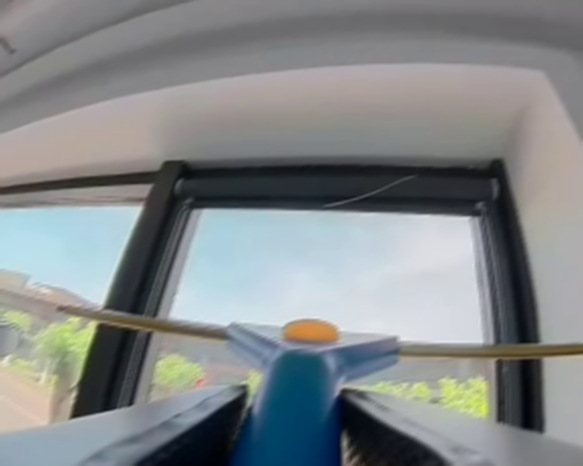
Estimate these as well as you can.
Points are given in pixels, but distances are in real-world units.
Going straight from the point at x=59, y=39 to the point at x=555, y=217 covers 139.4 cm.
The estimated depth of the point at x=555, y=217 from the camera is 43.9 cm.
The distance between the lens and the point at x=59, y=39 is 74.1 cm.
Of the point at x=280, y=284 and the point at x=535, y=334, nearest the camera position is the point at x=535, y=334.
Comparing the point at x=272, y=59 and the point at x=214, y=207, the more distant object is the point at x=214, y=207.
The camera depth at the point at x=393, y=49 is 52.7 cm.
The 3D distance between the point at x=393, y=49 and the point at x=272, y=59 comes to 24.4 cm.
